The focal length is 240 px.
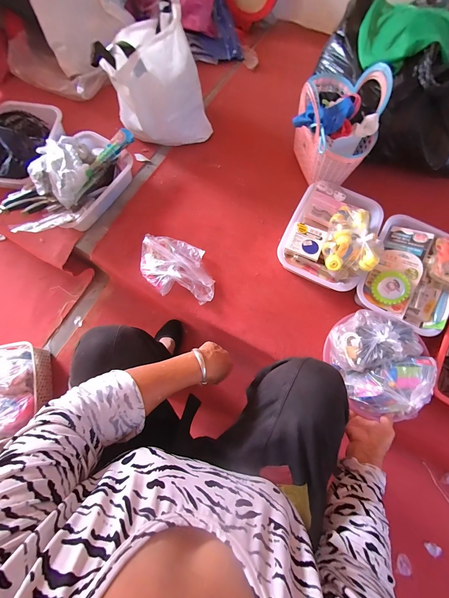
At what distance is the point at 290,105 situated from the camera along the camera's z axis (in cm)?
81.2

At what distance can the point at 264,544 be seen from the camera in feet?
0.727

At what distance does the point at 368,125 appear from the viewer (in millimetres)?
577

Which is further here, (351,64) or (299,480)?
(351,64)

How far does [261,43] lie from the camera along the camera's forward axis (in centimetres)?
96.4

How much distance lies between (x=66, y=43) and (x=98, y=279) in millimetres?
878

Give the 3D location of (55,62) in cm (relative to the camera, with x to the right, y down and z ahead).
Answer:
(-66.1, -92.4, 93.5)

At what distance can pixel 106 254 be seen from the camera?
72.6cm

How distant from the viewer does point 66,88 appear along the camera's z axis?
946mm

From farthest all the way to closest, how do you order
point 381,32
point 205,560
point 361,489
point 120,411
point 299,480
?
1. point 381,32
2. point 361,489
3. point 299,480
4. point 120,411
5. point 205,560

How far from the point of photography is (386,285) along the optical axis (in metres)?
0.565

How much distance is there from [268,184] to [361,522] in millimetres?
796

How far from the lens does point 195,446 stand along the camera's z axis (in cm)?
40.1

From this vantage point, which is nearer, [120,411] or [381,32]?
[120,411]

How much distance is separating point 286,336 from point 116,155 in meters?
0.714

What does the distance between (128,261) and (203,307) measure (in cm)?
30.9

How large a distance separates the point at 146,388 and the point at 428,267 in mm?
683

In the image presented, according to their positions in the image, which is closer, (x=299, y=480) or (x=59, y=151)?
(x=299, y=480)

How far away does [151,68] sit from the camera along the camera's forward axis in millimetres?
626

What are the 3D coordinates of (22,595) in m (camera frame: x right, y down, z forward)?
(-0.122, 0.179, 0.144)

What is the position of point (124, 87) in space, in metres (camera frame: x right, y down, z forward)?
(-0.262, -0.554, 0.625)

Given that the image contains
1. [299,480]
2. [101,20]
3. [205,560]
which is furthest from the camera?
[101,20]

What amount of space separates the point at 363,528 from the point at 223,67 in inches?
54.77
